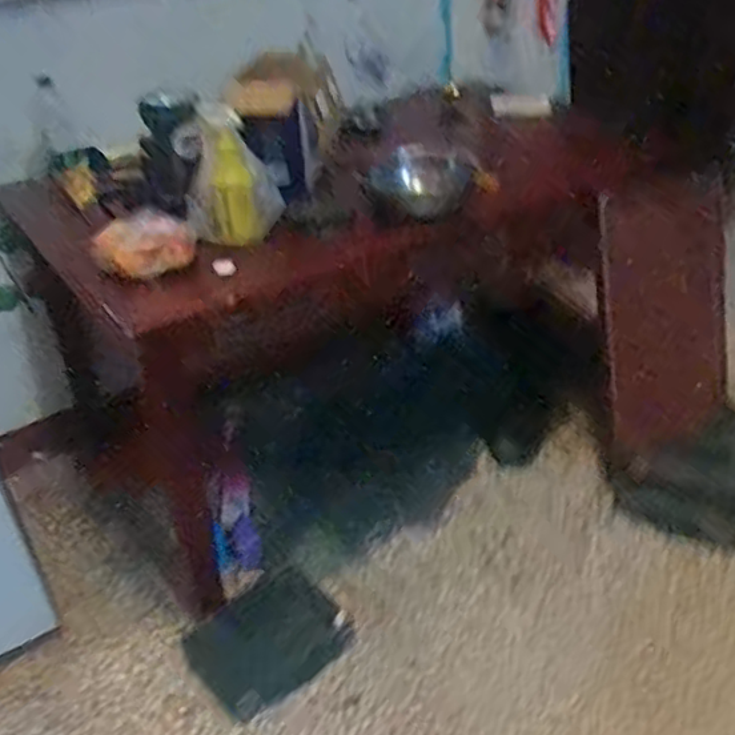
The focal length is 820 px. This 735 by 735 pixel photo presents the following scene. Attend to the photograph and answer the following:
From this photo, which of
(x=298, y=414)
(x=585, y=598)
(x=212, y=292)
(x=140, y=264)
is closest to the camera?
(x=140, y=264)

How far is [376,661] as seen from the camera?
1.523 metres

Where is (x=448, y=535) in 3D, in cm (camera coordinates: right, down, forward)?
(17.6, 36.7, 177.5)

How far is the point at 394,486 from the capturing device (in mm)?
1862

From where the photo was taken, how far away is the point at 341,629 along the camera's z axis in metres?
1.521

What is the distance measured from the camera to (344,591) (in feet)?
5.515

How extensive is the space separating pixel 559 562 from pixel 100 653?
3.055 ft

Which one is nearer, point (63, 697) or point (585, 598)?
point (63, 697)

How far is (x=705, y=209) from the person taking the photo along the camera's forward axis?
1.856 m

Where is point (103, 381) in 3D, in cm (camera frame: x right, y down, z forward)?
(-53.8, 2.9, 168.4)

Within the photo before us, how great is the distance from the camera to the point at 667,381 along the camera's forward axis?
191.2cm

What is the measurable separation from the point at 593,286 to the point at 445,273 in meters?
0.349

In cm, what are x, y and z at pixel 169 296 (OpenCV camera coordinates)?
(-35.0, -12.6, 146.8)

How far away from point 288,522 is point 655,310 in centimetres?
96.2

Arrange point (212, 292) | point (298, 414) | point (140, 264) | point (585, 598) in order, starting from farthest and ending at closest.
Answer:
point (298, 414) → point (585, 598) → point (212, 292) → point (140, 264)

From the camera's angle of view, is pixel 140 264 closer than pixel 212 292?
Yes

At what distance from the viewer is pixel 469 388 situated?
6.394 feet

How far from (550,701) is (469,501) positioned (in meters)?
0.502

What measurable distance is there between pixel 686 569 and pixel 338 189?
1.065 m

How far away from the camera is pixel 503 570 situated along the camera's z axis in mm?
1708

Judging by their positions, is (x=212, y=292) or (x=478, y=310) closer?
(x=212, y=292)

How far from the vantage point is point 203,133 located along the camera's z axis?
1.363 m

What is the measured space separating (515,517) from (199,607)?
70.3 cm
